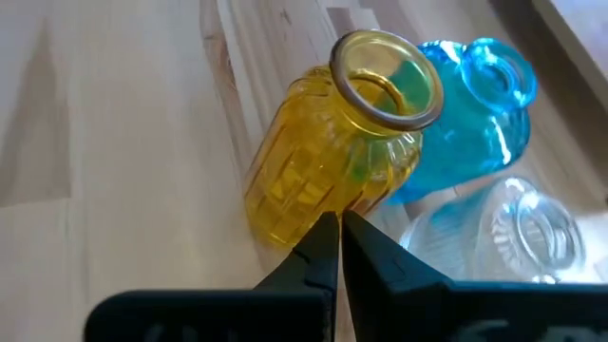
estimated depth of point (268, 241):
17.0 centimetres
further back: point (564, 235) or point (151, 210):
point (151, 210)
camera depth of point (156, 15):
21.1 centimetres
